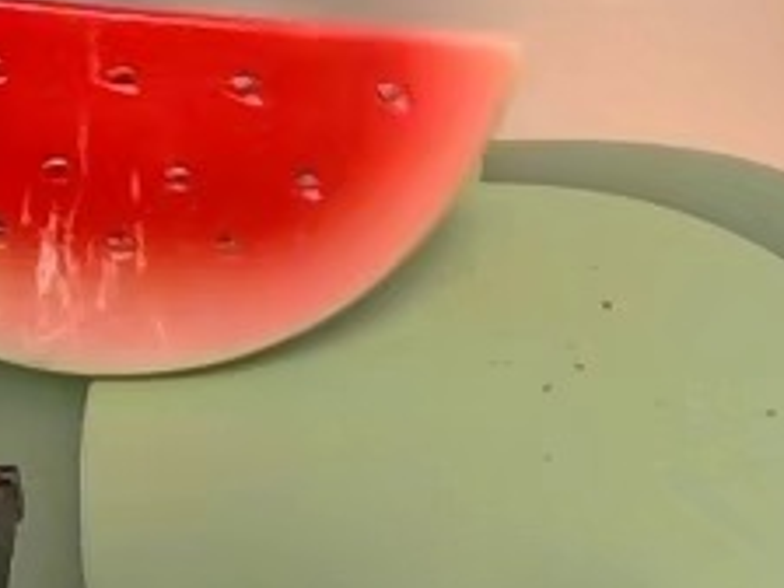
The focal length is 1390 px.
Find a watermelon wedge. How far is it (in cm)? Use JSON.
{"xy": [89, 190], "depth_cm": 25.2}
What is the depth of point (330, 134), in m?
0.251
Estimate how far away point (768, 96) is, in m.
0.370
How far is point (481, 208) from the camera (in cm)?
31.9
